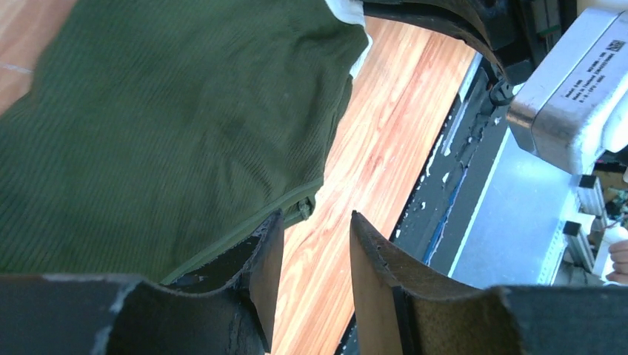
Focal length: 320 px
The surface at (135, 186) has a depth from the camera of 15.2 cm.
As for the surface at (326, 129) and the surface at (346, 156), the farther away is the surface at (346, 156).
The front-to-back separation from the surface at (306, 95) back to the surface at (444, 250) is 15.8 cm.
